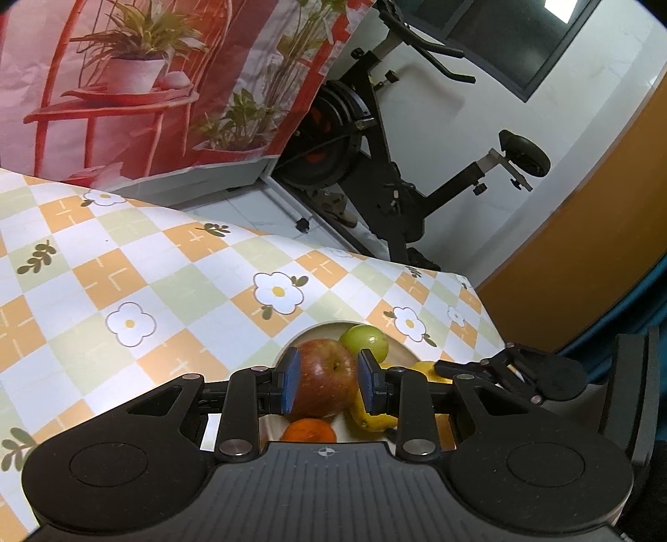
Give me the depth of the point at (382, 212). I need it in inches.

~46.9 inches

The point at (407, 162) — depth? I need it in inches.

~51.3 inches

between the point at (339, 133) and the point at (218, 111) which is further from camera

The point at (339, 133)

